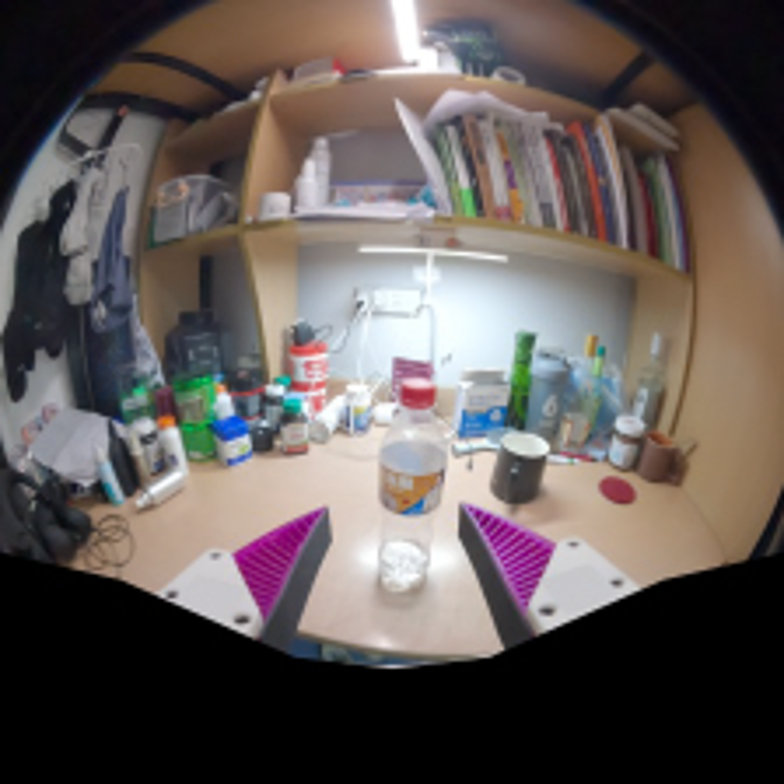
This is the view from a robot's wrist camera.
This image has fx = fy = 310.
### Now find how far the black mug at pixel (519, 460) is from the plastic bottle at pixel (414, 449). Answer in cm. Return JSON.
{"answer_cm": 28.8}

### Jaw opening for the plastic bottle at pixel (414, 449) (cm)? Return JSON.
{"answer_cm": 5.8}

